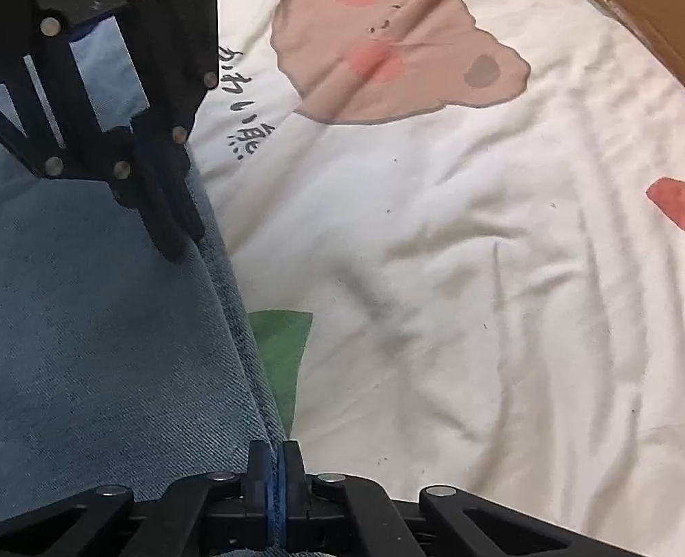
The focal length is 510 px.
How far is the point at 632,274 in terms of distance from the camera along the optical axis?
0.237 m

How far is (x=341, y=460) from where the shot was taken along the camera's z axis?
0.188 metres

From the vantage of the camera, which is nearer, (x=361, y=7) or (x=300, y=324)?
(x=300, y=324)

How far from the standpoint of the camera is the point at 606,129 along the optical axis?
28.4 cm

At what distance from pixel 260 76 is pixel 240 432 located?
0.207 m

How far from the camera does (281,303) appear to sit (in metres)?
0.220

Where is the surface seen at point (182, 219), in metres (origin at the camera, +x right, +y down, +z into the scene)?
(-0.068, -0.026, 0.210)

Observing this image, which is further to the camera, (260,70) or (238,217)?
(260,70)

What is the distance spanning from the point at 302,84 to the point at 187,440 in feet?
0.677

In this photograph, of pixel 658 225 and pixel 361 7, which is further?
pixel 361 7

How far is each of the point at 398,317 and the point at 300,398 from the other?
55mm

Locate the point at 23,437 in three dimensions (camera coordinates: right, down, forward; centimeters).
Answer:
(-13.4, 6.5, 17.6)

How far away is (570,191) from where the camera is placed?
25.8cm

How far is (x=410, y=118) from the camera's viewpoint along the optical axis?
274mm

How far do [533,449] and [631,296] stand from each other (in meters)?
0.099

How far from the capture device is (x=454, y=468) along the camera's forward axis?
0.187m

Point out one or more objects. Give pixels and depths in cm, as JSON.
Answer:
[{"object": "white printed bedsheet", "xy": [487, 294], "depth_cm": 22.6}, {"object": "denim garment", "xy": [9, 389], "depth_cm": 18.6}]

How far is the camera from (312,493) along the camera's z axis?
0.332 feet
